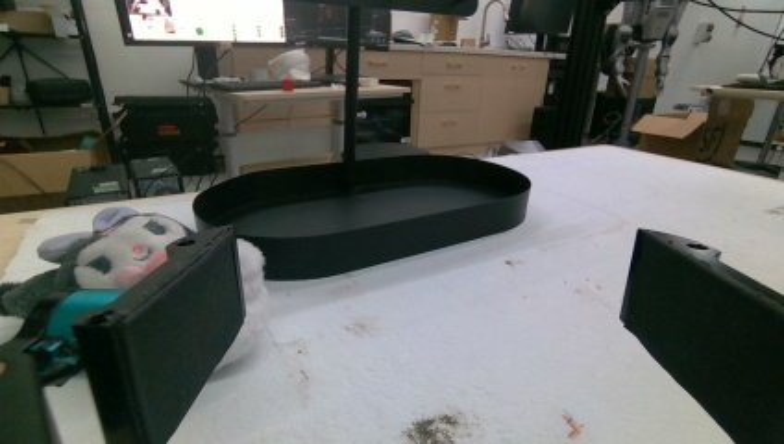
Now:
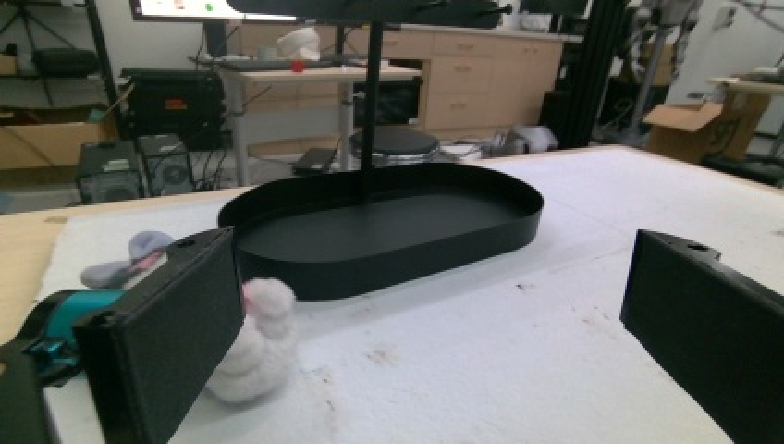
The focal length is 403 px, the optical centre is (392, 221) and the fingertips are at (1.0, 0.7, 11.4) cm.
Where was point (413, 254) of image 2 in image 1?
[395, 230]
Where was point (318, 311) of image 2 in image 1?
[297, 290]
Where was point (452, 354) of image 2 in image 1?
[436, 324]
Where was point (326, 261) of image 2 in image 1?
[304, 236]
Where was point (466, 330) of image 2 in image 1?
[453, 302]
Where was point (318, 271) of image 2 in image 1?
[296, 247]
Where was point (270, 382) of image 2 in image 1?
[239, 353]
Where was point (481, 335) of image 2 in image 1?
[468, 307]
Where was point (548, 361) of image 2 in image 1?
[539, 329]
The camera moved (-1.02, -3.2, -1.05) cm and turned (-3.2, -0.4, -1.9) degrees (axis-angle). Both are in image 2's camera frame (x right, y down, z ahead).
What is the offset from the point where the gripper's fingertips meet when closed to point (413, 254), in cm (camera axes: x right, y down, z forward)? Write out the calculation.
Match in image 1: (395, 230)
Lens distortion: small
Corrected for the turn = (395, 230) rotated by (3.2, 0.4, 1.9) degrees = (398, 208)
Shift in y = 208 − 254 = -46 px
Pixels from centre = 208 − 221 = -13 px
Depth = (focal length × move down − pixels from centre × move ahead) / shift = (403 × (-3.2) − (-13) × (-1.05)) / (-46) = (-1289.6 − 13.65) / (-46) = -1303.25 / (-46) = 28.3 cm
Right of the camera = (x − centre x) × depth / focal length = (413 − 392) × 28.3 / 403 = 1.5 cm
Down from the camera = (y − centre y) × depth / focal length = (254 − 221) × 28.3 / 403 = 2.3 cm
From the fingertips = (right, down, depth) − fingertips = (1.5, 2.3, 28.3) − (1.0, 0.7, 11.4) = (0.5, 1.6, 16.9) cm
Between the fingers? no
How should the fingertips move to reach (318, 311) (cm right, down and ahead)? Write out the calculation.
Match in image 1: (297, 290)
Lens distortion: small
Corrected for the turn = (297, 290) rotated by (3.2, 0.4, 1.9) degrees = (299, 264)
Shift in y = 264 − 311 = -47 px
Pixels from centre = 264 − 221 = 43 px
Depth = (focal length × move down − pixels from centre × move ahead) / shift = (403 × (-3.2) − 43 × (-1.05)) / (-47) = (-1289.6 − (-45.15)) / (-47) = -1244.45 / (-47) = 26.5 cm
Right of the camera = (x − centre x) × depth / focal length = (318 − 392) × 26.5 / 403 = -4.9 cm
Down from the camera = (y − centre y) × depth / focal length = (311 − 221) × 26.5 / 403 = 5.9 cm
From the fingertips = (right, down, depth) − fingertips = (-4.9, 5.9, 26.5) − (1.0, 0.7, 11.4) = (-5.9, 5.2, 15.1) cm
Between the fingers? no
